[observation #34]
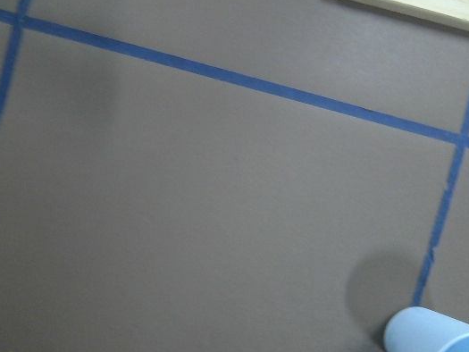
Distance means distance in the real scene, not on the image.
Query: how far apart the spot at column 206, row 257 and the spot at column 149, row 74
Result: My estimate is 6.5 inches.
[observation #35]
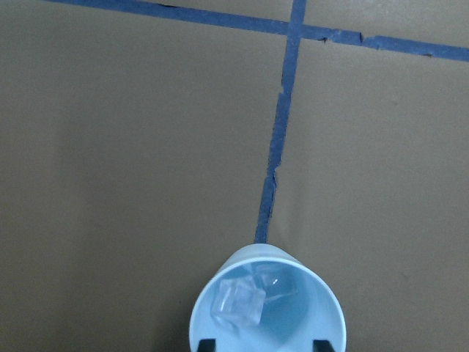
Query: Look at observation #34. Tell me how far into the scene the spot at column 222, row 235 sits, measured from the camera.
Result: Around 14.4 inches.
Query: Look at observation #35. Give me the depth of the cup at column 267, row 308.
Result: I'd estimate 9.6 inches.
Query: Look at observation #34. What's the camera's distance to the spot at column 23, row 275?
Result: 13.5 inches, roughly.
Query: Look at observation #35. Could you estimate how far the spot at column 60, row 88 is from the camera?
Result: I'd estimate 9.9 inches.
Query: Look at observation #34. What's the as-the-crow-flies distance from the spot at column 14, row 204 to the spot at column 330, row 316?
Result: That's roughly 11.6 inches.
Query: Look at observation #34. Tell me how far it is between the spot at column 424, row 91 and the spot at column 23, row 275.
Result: I'd say 15.2 inches.
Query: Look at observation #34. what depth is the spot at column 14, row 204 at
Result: Looks like 13.3 inches.
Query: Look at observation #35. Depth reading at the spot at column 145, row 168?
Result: I'd say 9.9 inches.
